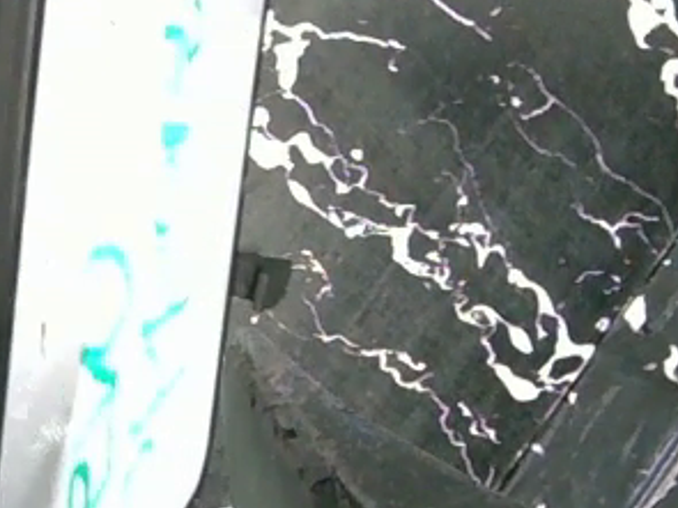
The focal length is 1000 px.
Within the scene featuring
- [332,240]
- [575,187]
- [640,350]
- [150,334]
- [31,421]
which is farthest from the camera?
[640,350]

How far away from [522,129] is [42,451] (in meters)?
0.298

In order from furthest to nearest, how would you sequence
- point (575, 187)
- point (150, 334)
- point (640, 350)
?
point (640, 350) → point (575, 187) → point (150, 334)

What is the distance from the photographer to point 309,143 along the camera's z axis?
14.53 inches

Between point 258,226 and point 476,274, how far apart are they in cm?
9.9

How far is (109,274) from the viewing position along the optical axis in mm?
181

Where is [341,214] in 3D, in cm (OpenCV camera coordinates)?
(-0.1, -1.5, 38.1)

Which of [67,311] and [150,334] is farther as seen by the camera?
[150,334]

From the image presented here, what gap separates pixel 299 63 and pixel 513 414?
0.574ft

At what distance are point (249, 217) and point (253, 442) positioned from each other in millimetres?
246

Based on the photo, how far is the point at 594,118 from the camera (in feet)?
1.426

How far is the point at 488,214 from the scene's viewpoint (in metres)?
0.416

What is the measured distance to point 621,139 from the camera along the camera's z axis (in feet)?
1.456

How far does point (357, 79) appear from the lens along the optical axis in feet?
1.231

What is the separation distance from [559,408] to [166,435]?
0.243 metres

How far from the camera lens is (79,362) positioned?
0.168m

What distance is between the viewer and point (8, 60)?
0.132 metres

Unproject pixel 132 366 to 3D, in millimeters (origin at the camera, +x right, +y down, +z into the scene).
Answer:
(-43, 24, 205)

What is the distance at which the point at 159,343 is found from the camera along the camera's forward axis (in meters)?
0.228

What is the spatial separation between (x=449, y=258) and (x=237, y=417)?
28.4cm

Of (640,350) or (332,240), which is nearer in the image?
(332,240)

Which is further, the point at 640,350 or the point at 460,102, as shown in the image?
the point at 640,350

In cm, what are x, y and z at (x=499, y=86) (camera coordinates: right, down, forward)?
(6.0, -6.5, 40.8)
